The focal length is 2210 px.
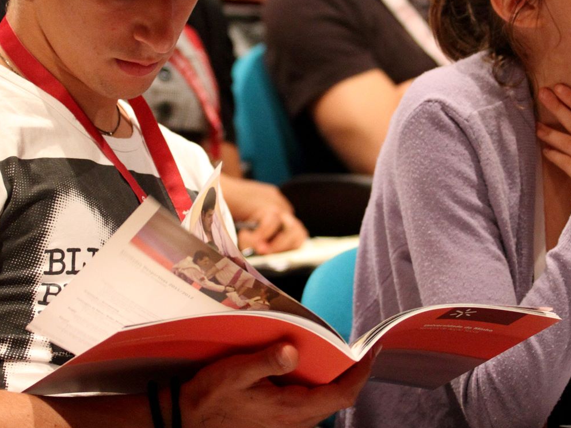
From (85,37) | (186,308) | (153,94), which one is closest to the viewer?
(186,308)

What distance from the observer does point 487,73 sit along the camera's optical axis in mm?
3031

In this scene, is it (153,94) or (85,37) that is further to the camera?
(153,94)

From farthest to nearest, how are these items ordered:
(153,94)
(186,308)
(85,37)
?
(153,94)
(85,37)
(186,308)

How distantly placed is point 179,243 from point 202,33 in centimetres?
319

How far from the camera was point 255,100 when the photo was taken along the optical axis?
18.0ft

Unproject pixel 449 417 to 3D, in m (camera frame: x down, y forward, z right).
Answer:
(0.28, 3.01, 0.22)

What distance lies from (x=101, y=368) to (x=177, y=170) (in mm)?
740

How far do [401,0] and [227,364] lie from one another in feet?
10.6

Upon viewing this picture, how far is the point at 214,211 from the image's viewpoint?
237cm

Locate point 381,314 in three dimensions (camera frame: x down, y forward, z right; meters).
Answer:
(0.14, 3.08, 0.13)

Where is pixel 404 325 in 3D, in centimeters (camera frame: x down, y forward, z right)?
(11, 227, 12)

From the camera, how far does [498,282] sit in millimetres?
2739

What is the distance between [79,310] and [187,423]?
0.33m

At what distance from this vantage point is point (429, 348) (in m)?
2.49

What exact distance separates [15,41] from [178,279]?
62 cm

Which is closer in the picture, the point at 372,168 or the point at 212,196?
the point at 212,196

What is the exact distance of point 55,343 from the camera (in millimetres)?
2234

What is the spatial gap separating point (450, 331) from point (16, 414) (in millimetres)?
476

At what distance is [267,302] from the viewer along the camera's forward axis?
220cm

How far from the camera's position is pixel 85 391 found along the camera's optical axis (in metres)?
2.31

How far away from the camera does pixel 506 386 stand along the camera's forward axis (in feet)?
8.74

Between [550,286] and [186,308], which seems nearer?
[186,308]
